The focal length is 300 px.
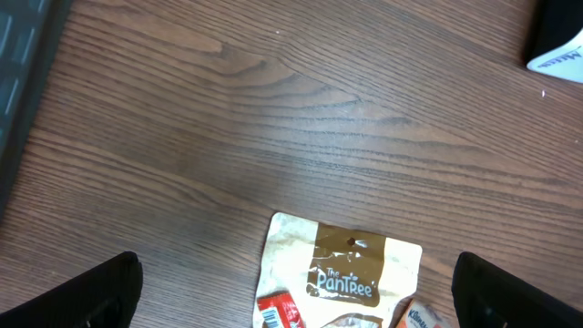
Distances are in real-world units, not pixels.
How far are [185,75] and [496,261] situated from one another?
1.181ft

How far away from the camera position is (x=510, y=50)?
28.8 cm

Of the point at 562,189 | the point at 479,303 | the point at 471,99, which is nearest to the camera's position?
the point at 479,303

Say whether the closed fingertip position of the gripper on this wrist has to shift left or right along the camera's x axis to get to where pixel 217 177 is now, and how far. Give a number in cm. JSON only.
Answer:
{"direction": "left", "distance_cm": 6.8}

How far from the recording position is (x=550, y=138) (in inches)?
11.92

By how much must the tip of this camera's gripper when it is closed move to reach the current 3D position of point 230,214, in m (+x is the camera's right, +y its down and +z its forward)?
(-0.056, 0.012, 0.176)

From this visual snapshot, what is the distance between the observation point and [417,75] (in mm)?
280

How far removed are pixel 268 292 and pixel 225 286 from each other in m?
0.04

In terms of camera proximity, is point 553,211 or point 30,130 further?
point 553,211

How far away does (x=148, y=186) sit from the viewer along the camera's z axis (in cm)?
26.0

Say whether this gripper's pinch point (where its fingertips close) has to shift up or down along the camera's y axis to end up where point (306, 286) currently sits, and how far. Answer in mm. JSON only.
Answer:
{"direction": "down", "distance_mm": 75}

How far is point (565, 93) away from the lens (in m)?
0.30

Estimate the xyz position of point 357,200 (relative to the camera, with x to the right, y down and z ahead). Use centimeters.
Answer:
(6.1, 3.4, 28.5)

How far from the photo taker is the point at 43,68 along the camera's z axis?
0.23 meters

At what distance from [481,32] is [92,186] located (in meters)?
0.39

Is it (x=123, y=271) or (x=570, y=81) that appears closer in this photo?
(x=123, y=271)

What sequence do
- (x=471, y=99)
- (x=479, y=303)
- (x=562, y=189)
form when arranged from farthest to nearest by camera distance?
(x=562, y=189) → (x=471, y=99) → (x=479, y=303)

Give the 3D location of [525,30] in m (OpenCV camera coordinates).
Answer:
(0.228, -0.132, 0.288)

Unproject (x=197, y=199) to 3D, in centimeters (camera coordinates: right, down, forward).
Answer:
(-8.7, 3.1, 26.6)

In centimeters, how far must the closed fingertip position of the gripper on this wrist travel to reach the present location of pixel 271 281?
18.6

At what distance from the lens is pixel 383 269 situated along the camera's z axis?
27.8cm

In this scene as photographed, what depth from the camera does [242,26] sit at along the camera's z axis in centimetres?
25.7

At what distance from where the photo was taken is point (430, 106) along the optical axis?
0.932 ft

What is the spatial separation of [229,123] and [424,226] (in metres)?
0.22

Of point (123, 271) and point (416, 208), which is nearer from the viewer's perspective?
point (123, 271)

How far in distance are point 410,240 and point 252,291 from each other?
0.16 meters

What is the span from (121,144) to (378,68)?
24.0 centimetres
